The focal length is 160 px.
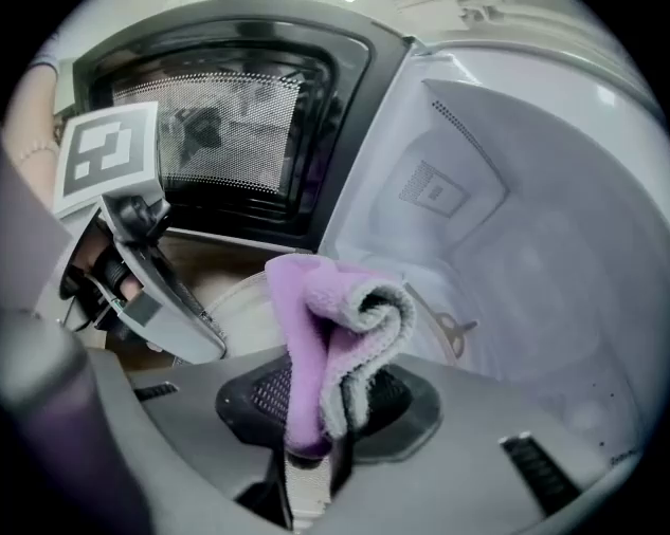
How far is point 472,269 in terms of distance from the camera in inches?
10.06

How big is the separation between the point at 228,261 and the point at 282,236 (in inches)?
3.04

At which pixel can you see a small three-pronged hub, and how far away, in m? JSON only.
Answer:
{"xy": [454, 331], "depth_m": 0.183}

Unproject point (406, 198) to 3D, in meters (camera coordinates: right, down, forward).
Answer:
(0.095, -0.091, 0.191)

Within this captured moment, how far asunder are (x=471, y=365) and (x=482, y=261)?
188mm

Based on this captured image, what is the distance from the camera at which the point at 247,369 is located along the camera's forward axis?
0.064m

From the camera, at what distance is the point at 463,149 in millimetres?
119

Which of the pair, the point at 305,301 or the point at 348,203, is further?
the point at 348,203

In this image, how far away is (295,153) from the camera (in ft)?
0.413

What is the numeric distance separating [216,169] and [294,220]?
0.101m

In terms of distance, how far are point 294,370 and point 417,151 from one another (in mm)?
219

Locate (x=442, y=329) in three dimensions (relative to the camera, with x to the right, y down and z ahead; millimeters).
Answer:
(139, 80, 177)

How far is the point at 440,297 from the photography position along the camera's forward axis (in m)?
0.217

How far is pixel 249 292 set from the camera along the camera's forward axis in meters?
0.137

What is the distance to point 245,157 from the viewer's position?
0.405 feet

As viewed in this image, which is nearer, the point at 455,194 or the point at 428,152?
the point at 428,152

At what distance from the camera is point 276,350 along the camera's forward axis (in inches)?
3.28

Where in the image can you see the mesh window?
[230,134]

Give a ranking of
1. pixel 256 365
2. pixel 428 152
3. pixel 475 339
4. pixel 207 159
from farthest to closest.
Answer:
pixel 475 339
pixel 428 152
pixel 207 159
pixel 256 365
